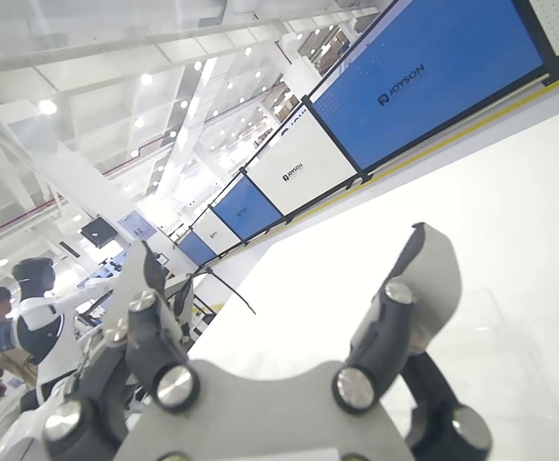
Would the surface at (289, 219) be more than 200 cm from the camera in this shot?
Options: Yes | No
Yes
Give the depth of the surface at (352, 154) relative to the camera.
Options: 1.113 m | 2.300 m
2.300 m
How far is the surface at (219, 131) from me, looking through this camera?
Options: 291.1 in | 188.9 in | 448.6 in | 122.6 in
291.1 in
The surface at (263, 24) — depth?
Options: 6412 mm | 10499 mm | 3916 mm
6412 mm
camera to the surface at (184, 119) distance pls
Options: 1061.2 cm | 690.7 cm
690.7 cm
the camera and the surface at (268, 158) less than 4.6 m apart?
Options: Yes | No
Yes
